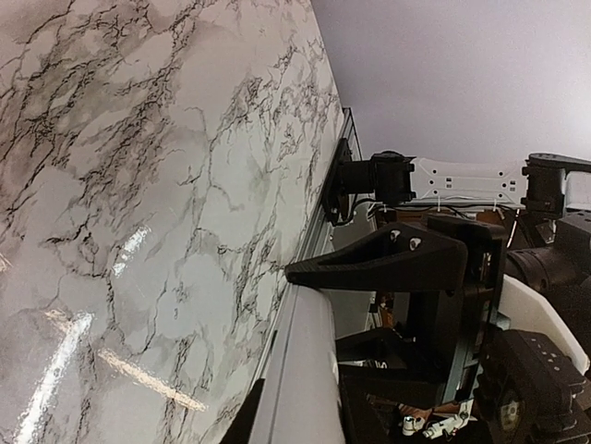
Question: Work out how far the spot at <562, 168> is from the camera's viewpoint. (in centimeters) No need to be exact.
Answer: 33 cm

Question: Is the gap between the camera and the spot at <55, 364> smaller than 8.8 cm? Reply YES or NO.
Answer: NO

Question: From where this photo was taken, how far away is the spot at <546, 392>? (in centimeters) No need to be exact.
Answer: 6 cm

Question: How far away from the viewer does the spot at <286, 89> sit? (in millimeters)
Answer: 395 mm

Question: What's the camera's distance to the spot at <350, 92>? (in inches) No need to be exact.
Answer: 25 in

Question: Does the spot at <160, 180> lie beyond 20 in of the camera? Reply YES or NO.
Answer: NO

